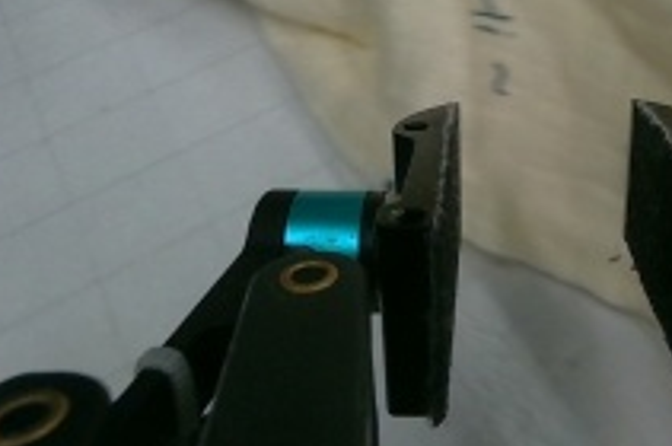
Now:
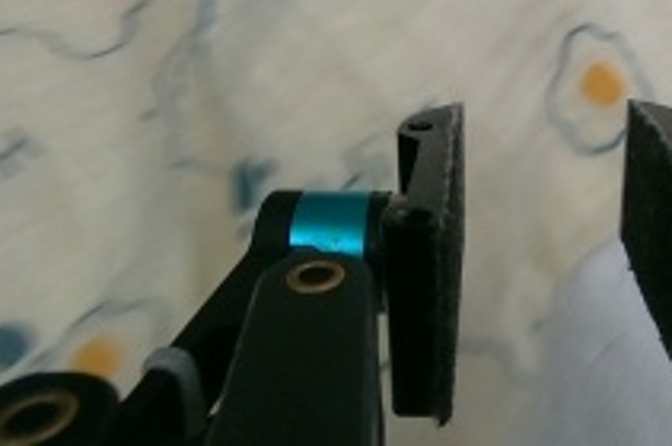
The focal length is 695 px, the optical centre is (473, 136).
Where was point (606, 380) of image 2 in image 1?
[573, 392]
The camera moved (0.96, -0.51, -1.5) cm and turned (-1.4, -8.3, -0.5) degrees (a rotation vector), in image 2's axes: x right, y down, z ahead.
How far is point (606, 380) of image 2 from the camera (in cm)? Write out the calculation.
Match in image 1: (573, 392)
Lens distortion: small
Corrected for the turn = (573, 392) rotated by (1.4, 8.3, 0.5) degrees = (675, 382)
Disparity in x = 675 − 606 = 69 px
Pixels from centre = 675 − 473 = 202 px
Depth = (focal length × move right − pixels from centre × move ahead) / disparity = (695 × 0.96 − 202 × (-1.5)) / 69 = (667.2 − (-303)) / 69 = 970.2 / 69 = 14.1 cm
